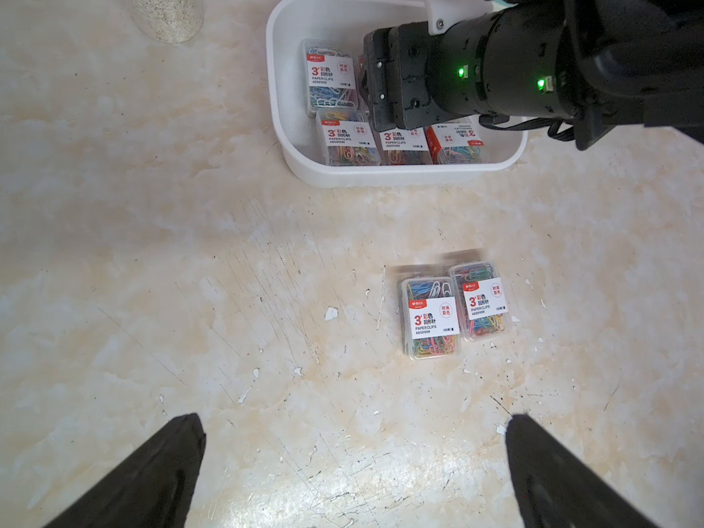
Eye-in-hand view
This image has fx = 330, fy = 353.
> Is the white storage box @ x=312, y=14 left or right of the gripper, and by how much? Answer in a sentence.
In the left-right direction, the white storage box @ x=312, y=14 is displaced from the claw by 3.1 cm to the left.
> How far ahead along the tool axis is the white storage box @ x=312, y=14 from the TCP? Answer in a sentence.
Counting only the direction the gripper points, the white storage box @ x=312, y=14 is ahead of the jaw tips by 30.1 cm.
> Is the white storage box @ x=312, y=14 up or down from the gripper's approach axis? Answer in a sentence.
In the gripper frame, the vertical direction toward the white storage box @ x=312, y=14 is up.
